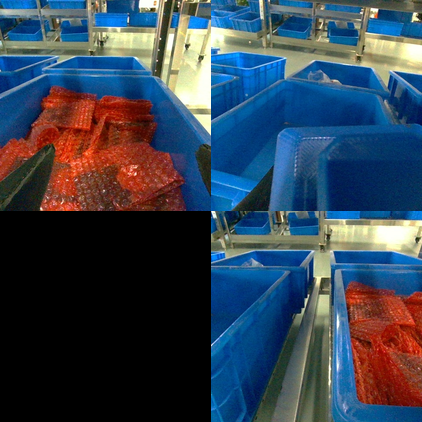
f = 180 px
> Tell me the distance from the viewpoint to the empty blue bin seen at (223,132). No need to be exact.
around 314 millimetres
> Let me know the depth of the spot at (228,74). No need to be exact.
around 692 millimetres
> What's farther from the viewpoint: the spot at (221,119) or the spot at (312,161)?
the spot at (221,119)
> What's the distance to the spot at (417,93) from the camera position? No need to be exact.
around 563 millimetres
> Is the spot at (333,151) nearer than 200 millimetres to the camera or not? Return a boolean.
true
> Work out how far the spot at (295,91) is from the camera's viewpoint. No need to be exact.
around 592 millimetres
> What distance separates the spot at (295,92) from the camera? No need to be exact.
around 593 millimetres
